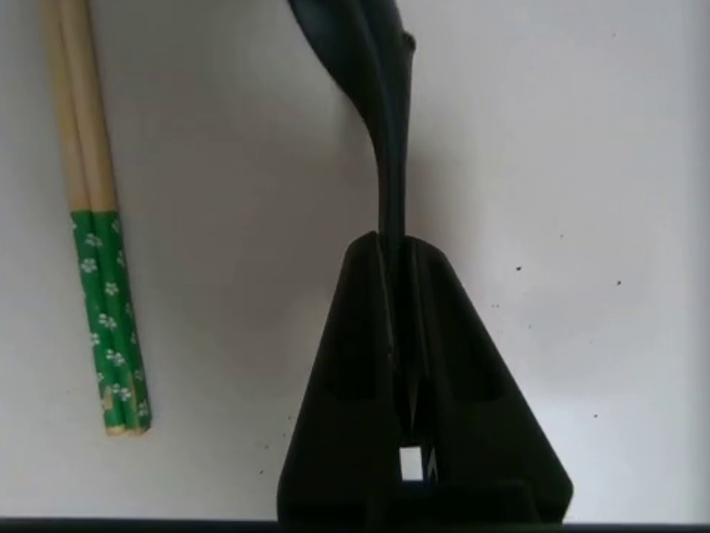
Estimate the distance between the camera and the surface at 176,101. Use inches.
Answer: Around 6.6 inches
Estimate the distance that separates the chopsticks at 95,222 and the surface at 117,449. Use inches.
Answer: Around 3.2 inches
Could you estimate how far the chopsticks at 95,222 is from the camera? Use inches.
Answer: Around 6.5 inches
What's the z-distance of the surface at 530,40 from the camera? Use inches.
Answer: Around 6.3 inches
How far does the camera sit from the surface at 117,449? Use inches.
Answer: Around 7.0 inches
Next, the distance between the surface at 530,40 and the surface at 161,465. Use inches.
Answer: Around 7.8 inches
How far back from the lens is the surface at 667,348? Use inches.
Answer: Around 7.0 inches
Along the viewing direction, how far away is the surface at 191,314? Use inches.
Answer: Around 6.9 inches
